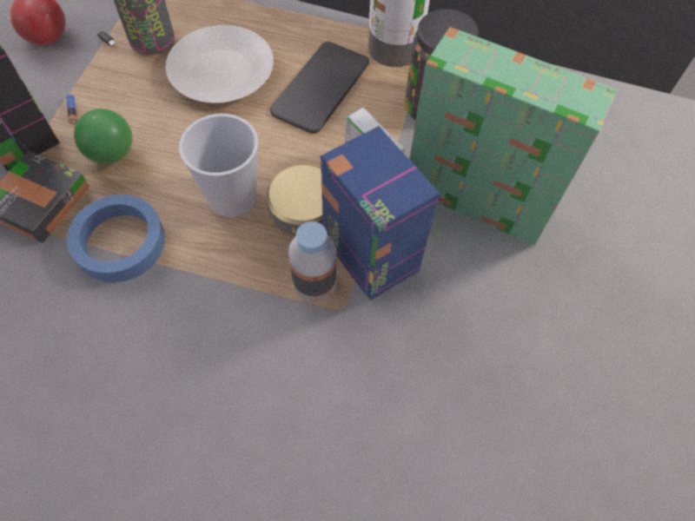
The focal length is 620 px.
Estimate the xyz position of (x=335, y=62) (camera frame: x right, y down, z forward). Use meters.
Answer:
(-0.016, -0.274, 0.852)

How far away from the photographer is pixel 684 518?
23.03 inches

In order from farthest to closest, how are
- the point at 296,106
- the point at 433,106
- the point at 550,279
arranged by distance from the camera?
the point at 296,106 → the point at 550,279 → the point at 433,106

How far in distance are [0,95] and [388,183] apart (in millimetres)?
452

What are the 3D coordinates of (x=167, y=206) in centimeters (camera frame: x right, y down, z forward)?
(-21.7, -6.5, 74.3)

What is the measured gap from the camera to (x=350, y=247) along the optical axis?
2.138ft

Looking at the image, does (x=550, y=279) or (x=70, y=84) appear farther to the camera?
(x=70, y=84)

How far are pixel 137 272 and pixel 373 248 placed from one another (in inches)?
11.02

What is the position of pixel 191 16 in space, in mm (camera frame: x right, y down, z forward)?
(-228, -356, 901)

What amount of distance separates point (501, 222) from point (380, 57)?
0.302 meters

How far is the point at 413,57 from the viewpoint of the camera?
0.736m

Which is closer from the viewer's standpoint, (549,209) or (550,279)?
(549,209)

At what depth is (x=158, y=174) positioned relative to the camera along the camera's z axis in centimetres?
76.5

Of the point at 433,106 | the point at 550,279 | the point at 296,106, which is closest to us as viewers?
the point at 433,106

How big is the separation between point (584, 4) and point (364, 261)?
0.832m

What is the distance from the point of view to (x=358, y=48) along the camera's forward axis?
2.877 ft

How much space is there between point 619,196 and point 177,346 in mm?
555

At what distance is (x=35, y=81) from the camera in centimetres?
83.6

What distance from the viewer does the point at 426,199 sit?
566 millimetres

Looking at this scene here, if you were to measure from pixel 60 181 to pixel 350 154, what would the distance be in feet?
1.196

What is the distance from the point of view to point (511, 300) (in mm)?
691

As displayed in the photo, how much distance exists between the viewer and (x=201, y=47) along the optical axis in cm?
85.9

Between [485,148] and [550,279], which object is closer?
[485,148]
